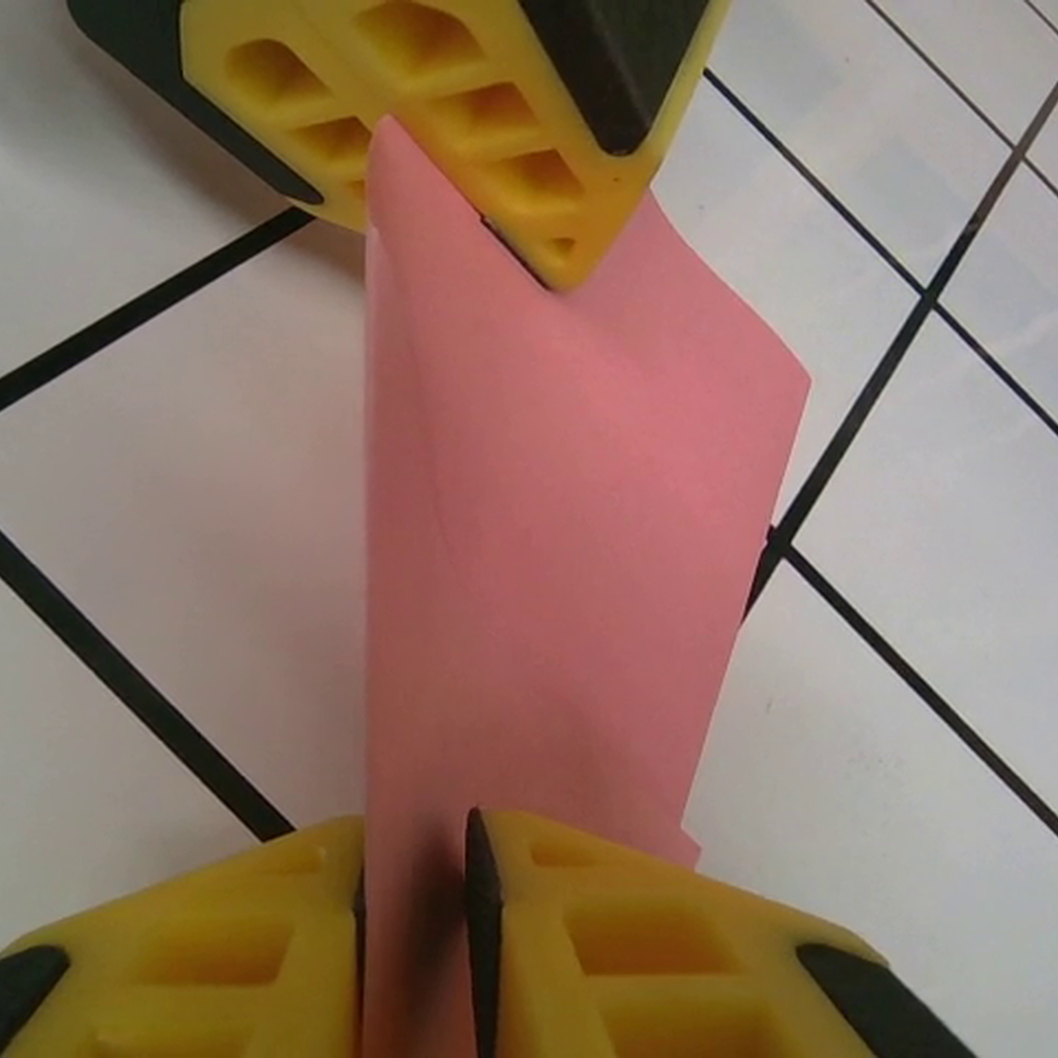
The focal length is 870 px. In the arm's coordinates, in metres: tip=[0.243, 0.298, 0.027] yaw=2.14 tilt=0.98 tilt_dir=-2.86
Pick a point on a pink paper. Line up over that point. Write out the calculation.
Pink paper: pixel (580, 450)
Spot straight below the gripper: (430, 859)
Offset right in the picture ≈ 0.027 m
Offset up in the picture ≈ 0.060 m
Picture right, in the arm's axes = (cos(yaw), sin(yaw)) = (cos(2.14), sin(2.14)) = (-0.539, 0.842)
Picture up, in the arm's axes = (-sin(yaw), cos(yaw)) = (-0.842, -0.539)
Move = offset right × picture right + offset up × picture up = 0.027 × (-0.539, 0.842) + 0.060 × (-0.842, -0.539) = (-0.065, -0.010) m
Target = tip + move = (0.243, 0.298) + (-0.065, -0.010) = (0.178, 0.288) m
Length of the move = √((-0.065)² + (-0.010)²) = 0.066 m
Lined up already (within 0.02 m)? 0.066 ≥ 0.02, so no
